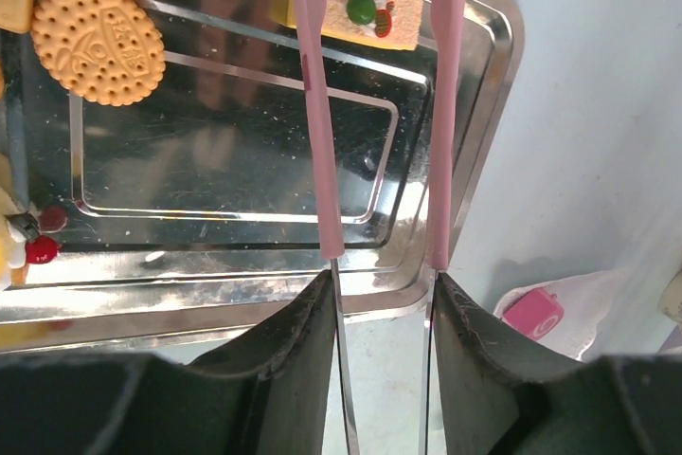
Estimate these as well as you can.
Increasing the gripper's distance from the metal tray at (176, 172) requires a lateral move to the right.
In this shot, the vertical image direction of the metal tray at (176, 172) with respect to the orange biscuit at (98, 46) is down.
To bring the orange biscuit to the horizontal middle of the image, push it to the right.
